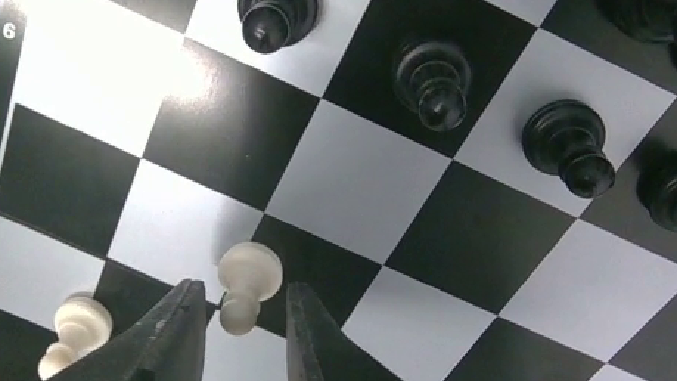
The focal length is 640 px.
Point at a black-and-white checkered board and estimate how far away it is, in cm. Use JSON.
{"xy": [89, 61], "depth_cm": 14.0}
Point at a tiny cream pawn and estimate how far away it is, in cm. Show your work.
Position in the image: (250, 268)
Edges: (250, 242), (250, 331)
Size in the image = 331 − 242 = 89 px
Actual size ≈ 2.1 cm
Distance = focal length × actual size ÷ size in the image = 640 × 2.1 ÷ 89 = 15.1 cm
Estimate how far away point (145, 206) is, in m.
0.157
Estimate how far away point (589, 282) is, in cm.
15.0
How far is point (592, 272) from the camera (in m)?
0.149
